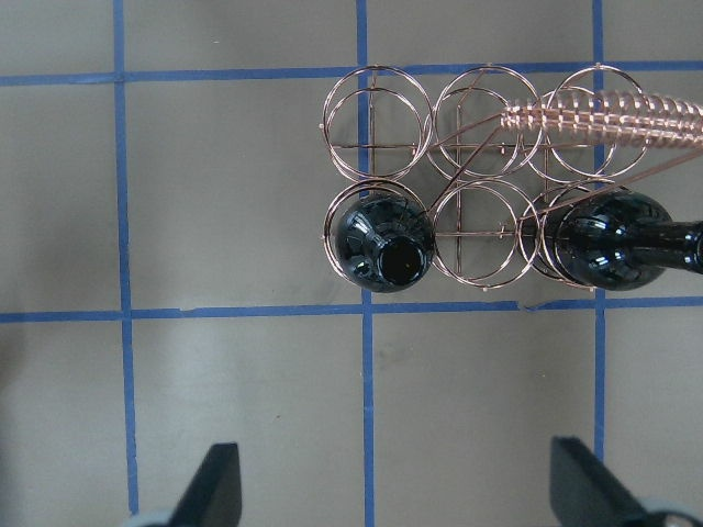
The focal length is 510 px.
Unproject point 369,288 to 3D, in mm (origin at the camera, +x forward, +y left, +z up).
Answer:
(366, -11, -18)

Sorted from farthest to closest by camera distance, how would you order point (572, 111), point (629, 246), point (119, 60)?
1. point (119, 60)
2. point (629, 246)
3. point (572, 111)

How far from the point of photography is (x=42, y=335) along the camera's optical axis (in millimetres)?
518

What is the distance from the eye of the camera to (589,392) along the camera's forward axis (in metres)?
0.52

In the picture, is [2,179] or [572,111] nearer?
[572,111]

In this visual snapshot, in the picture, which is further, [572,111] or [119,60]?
[119,60]

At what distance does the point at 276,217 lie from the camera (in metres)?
0.51

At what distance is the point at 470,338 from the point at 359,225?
22.7 cm

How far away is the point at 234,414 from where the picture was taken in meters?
0.52

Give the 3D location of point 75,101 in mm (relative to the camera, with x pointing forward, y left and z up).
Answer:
(507, 277, 161)

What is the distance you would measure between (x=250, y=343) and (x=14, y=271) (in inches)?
9.83

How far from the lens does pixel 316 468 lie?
526 mm

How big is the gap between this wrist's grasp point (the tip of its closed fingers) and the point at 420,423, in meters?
0.38

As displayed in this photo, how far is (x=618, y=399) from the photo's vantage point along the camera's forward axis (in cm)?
52.3

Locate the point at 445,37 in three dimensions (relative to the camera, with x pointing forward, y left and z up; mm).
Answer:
(505, -91, 224)

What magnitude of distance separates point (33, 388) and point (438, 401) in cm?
41.5

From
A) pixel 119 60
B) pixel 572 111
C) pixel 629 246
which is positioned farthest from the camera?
pixel 119 60

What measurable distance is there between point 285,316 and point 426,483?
22.6 cm

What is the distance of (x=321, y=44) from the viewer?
505 mm

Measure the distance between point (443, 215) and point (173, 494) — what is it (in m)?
0.40

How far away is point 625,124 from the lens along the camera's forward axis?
191 millimetres

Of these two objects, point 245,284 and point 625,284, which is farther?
point 245,284

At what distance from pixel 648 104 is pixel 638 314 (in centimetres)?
39.3

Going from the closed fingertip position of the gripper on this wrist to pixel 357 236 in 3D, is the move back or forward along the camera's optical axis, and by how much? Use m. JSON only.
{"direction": "forward", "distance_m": 0.187}

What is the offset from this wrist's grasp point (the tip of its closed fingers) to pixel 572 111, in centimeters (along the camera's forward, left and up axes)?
(3.2, -7.1, 11.5)

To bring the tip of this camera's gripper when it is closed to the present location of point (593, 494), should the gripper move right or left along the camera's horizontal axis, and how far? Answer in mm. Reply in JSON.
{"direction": "right", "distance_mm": 44}

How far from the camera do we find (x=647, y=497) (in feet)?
1.73
